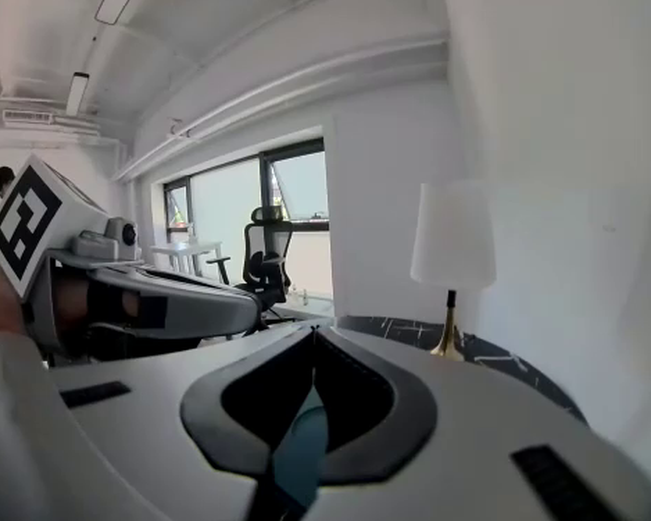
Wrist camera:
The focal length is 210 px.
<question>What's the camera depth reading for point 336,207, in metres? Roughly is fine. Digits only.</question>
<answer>1.7</answer>
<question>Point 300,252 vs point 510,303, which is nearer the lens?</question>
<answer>point 510,303</answer>
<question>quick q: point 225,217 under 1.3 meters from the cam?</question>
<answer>no</answer>
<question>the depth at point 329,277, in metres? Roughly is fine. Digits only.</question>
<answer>2.2</answer>
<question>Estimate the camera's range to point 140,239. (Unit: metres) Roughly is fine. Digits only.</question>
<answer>3.5</answer>
